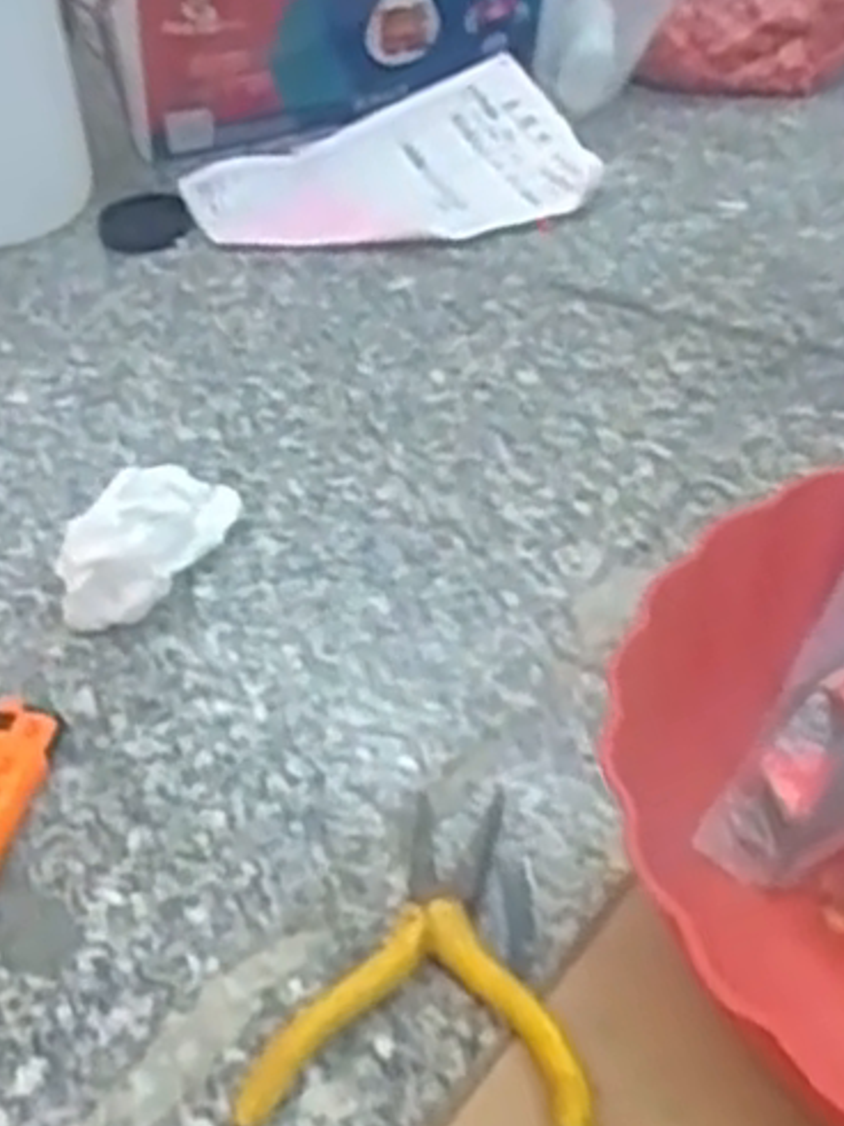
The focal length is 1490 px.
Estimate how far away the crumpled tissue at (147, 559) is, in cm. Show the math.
Edges: (73, 631), (219, 485)
Actual size ≈ 6.8 cm
Apparent size = √((219 − 73)² + (631 − 485)²) = 206 px
Depth = focal length × actual size ÷ apparent size = 1490 × 6.8 ÷ 206 = 49.2 cm
